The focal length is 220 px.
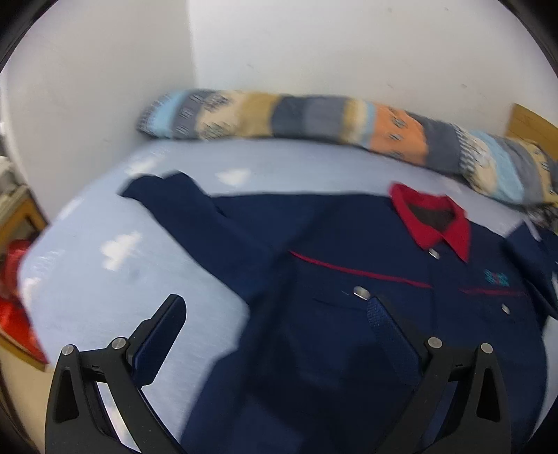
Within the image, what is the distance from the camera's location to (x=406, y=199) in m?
0.381

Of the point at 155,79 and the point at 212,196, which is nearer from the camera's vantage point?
the point at 212,196

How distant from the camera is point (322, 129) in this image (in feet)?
1.901

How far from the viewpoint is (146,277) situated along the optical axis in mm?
280

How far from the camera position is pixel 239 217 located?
356 millimetres

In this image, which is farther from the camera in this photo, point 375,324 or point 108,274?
point 108,274

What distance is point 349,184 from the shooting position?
17.33 inches

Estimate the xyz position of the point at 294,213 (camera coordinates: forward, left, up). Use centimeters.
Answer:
(33.8, -2.7, 3.3)

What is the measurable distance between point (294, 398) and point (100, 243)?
0.443 m

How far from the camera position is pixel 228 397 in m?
0.164

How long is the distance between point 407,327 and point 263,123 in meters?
0.690

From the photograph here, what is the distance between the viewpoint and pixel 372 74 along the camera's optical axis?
771 mm

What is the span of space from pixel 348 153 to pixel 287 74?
28.38 inches

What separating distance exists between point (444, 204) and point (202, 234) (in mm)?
474

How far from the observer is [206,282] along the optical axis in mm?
274

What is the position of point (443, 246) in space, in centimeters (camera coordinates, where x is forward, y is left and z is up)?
(27.7, -27.2, -1.9)

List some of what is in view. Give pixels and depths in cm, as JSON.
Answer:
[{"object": "large navy work shirt", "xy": [349, 314], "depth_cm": 22.3}, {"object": "red collar", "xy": [432, 217], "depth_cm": 33.8}, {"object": "pale blue bed", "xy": [105, 272], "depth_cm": 28.4}, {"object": "long patchwork bolster", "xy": [314, 119], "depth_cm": 56.8}]

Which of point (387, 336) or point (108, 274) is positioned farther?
point (108, 274)
